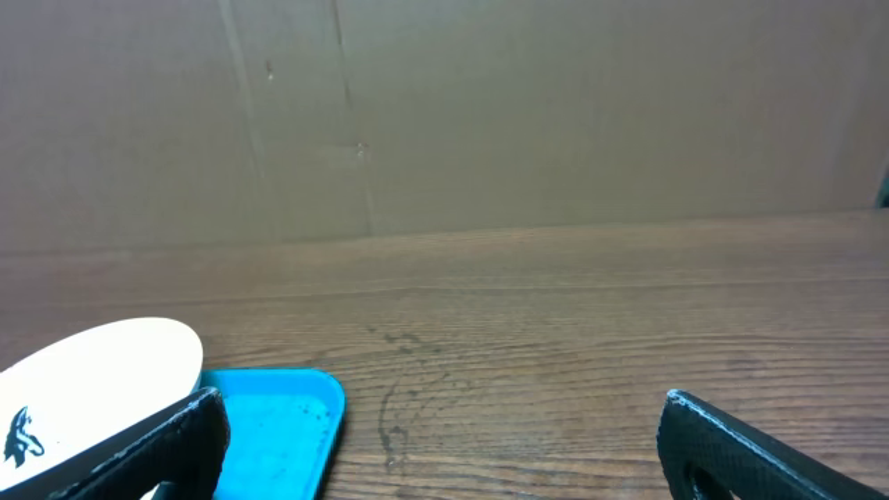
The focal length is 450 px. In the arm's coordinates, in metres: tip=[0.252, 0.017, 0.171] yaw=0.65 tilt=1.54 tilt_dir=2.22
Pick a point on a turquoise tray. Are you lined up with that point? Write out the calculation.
Turquoise tray: at (285, 403)
Where the gripper would land if lowered vertically: below the image
Error right in the image ≈ -0.140 m
Error up in the image ≈ 0.192 m
Image right, in the arm's axes = (cos(yaw), sin(yaw)) = (cos(0.65), sin(0.65)) = (0.796, 0.605)
Image up, in the arm's axes = (-sin(yaw), cos(yaw)) = (-0.605, 0.796)
Move = error right * image right + error up * image up = -0.140 * (0.796, 0.605) + 0.192 * (-0.605, 0.796) = (-0.228, 0.068) m
New position = tip + move = (0.252, 0.017) + (-0.228, 0.068) = (0.024, 0.085) m
Length of the move = sqrt((-0.228)^2 + 0.068^2) = 0.238 m
Lined up (within 0.02 m)? 0.238 >= 0.02, so no
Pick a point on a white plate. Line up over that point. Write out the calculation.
White plate: at (113, 374)
Where the gripper would land if lowered vertically: below the image
Error right in the image ≈ -0.301 m
Error up in the image ≈ 0.227 m
Image right, in the arm's axes = (cos(yaw), sin(yaw)) = (cos(0.65), sin(0.65)) = (0.796, 0.605)
Image up, in the arm's axes = (-sin(yaw), cos(yaw)) = (-0.605, 0.796)
Move = error right * image right + error up * image up = -0.301 * (0.796, 0.605) + 0.227 * (-0.605, 0.796) = (-0.377, -0.001) m
New position = tip + move = (0.252, 0.017) + (-0.377, -0.001) = (-0.125, 0.016) m
Length of the move = sqrt((-0.377)^2 + (-0.001)^2) = 0.377 m
Lined up to begin with (within 0.02 m)? 0.377 >= 0.02, so no
